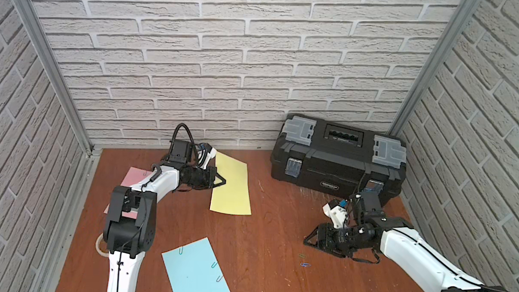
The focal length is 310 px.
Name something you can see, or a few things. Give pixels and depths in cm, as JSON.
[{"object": "black plastic toolbox", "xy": [298, 136], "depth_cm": 102.5}]
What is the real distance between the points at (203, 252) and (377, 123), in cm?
81.8
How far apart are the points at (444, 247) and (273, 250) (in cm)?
51.3
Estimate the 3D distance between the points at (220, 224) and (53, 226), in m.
0.56
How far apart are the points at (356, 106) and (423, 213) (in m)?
0.43
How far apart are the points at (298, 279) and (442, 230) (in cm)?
47.0
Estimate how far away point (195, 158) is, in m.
0.99
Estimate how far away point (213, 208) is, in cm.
99.5
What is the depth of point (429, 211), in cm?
100.3
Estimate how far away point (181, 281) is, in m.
0.90
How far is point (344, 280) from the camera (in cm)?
90.5
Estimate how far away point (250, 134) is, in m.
1.22
